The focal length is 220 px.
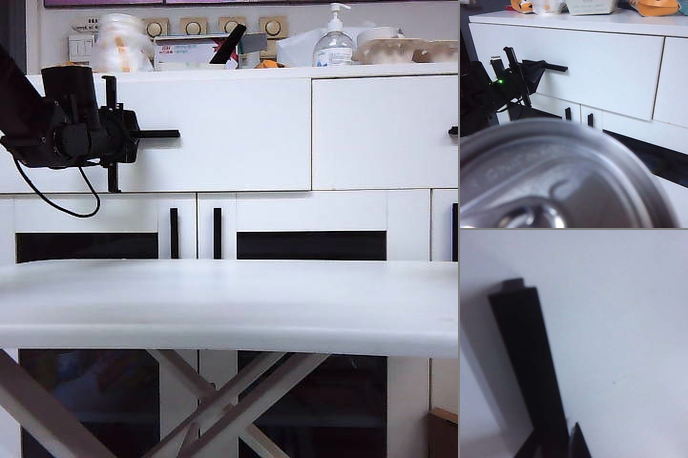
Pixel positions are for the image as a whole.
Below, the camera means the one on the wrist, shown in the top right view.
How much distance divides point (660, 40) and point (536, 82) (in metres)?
0.31

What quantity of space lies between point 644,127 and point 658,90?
108 millimetres

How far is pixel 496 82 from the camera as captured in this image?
48.9 centimetres

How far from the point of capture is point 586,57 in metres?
0.53

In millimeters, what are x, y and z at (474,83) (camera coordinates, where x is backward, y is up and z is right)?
(-442, 61, -200)

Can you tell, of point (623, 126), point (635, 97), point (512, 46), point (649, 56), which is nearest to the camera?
point (649, 56)

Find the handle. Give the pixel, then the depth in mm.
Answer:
[554, 68], 578 mm

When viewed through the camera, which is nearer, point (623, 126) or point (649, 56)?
point (649, 56)

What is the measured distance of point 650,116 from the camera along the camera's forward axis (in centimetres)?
50.7

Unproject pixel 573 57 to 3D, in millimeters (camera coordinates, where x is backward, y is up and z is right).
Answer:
(-546, 144, -2)

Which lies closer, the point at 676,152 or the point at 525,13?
the point at 676,152

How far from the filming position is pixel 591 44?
500mm

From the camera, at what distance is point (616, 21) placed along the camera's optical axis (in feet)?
1.52

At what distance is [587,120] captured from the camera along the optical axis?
0.62m

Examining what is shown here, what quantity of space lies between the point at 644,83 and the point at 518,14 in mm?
446

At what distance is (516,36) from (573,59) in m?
0.19

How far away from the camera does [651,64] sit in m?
0.45

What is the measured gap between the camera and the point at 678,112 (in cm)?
46.5
